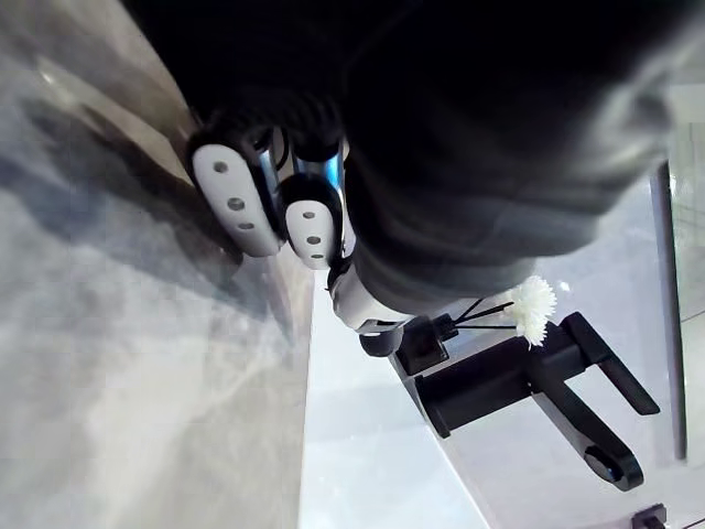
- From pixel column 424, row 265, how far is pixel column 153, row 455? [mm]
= 83
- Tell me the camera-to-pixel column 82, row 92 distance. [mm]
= 82
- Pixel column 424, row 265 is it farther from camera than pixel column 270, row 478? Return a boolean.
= false
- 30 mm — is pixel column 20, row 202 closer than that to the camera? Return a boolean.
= false
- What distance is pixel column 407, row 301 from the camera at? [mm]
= 89
